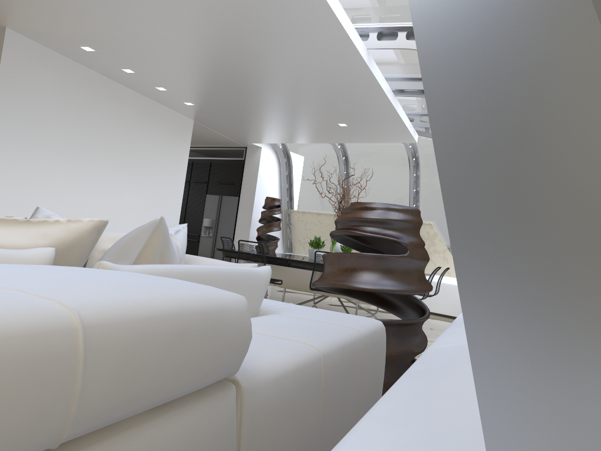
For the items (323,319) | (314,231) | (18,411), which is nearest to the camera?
(18,411)

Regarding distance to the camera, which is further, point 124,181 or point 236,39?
point 124,181

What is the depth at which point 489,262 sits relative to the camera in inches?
16.0

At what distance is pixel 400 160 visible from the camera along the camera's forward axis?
10.2m

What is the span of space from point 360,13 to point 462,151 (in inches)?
199

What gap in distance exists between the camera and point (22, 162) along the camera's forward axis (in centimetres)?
616

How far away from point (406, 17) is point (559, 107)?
5.04 metres

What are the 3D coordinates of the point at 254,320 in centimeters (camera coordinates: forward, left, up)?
(171, 15, -31)

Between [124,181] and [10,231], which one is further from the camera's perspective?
[124,181]

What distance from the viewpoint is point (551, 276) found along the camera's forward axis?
1.28 ft

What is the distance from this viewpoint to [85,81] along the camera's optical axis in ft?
22.7

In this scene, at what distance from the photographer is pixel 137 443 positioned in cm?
71

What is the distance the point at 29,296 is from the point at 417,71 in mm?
6363

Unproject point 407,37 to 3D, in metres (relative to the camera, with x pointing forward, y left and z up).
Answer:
(5.27, -1.08, 1.90)

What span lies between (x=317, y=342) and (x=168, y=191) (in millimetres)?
7764

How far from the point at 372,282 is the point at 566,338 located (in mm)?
2265

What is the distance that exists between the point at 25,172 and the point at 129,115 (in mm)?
1985

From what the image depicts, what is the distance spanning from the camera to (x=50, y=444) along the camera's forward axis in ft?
1.88

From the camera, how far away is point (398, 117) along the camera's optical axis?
7262 mm

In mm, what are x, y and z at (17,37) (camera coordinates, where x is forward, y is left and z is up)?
(5923, 3222, 2140)

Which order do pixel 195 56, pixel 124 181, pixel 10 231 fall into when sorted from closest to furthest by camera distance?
pixel 10 231
pixel 195 56
pixel 124 181

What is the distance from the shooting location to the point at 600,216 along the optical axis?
0.38 metres
